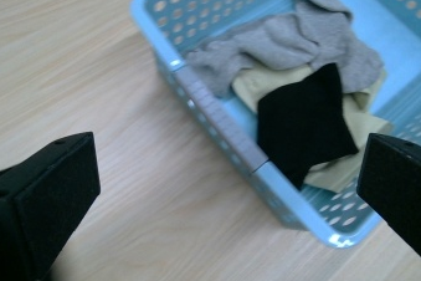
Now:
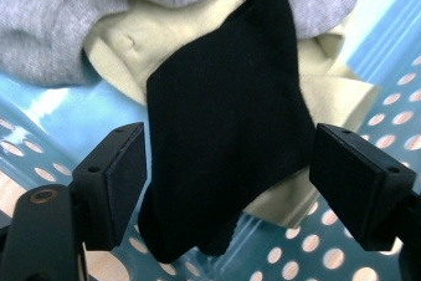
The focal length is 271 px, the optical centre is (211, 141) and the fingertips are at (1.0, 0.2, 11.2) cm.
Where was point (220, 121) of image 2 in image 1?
[298, 123]
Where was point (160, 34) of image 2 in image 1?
[268, 80]
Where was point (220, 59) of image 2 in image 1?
[300, 94]
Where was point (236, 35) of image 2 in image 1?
[309, 86]
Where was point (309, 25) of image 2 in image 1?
[350, 86]
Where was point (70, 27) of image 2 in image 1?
[230, 68]
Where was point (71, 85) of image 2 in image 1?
[218, 96]
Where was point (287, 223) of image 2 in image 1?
[333, 188]
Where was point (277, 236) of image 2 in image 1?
[326, 201]
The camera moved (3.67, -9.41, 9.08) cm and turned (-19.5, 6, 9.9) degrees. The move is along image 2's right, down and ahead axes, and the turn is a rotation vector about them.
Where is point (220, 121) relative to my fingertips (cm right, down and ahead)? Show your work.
Match in image 1: (298, 123)
Lens distortion: small
Corrected for the turn = (298, 123) rotated by (19.5, -6, -9.9) degrees = (261, 13)
Shift in y = 13 - 121 = -108 px
Pixels from centre = 13 - 141 = -128 px
Depth = (focal length * move down - pixels from centre * move ahead) / shift = (271 * (-9.41) - (-128) * 9.08) / (-108) = (-2550.11 - (-1162.24)) / (-108) = -1387.87 / (-108) = 12.9 cm
Right of the camera = (x - centre x) * depth / focal length = (220 - 211) * 12.9 / 271 = 0.4 cm
Down from the camera = (y - centre y) * depth / focal length = (121 - 141) * 12.9 / 271 = -1.0 cm
Offset = (right, down, depth) - fingertips = (0.4, -1.0, 12.9) - (1.0, 0.2, 11.2) = (-0.6, -1.2, 1.7) cm
Between the fingers? no
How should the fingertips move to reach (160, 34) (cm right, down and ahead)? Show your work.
Match in image 1: (268, 80)
Lens distortion: small
Corrected for the turn = (268, 80) rotated by (19.5, -6, -9.9) degrees = (224, -35)
Shift in y = -35 - 34 = -69 px
Pixels from centre = -35 - 141 = -176 px
Depth = (focal length * move down - pixels from centre * move ahead) / shift = (271 * (-9.41) - (-176) * 9.08) / (-69) = (-2550.11 - (-1598.08)) / (-69) = -952.03 / (-69) = 13.8 cm
Right of the camera = (x - centre x) * depth / focal length = (160 - 211) * 13.8 / 271 = -2.6 cm
Down from the camera = (y - centre y) * depth / focal length = (34 - 141) * 13.8 / 271 = -5.4 cm
Offset = (right, down, depth) - fingertips = (-2.6, -5.4, 13.8) - (1.0, 0.2, 11.2) = (-3.6, -5.6, 2.6) cm
Between the fingers? no
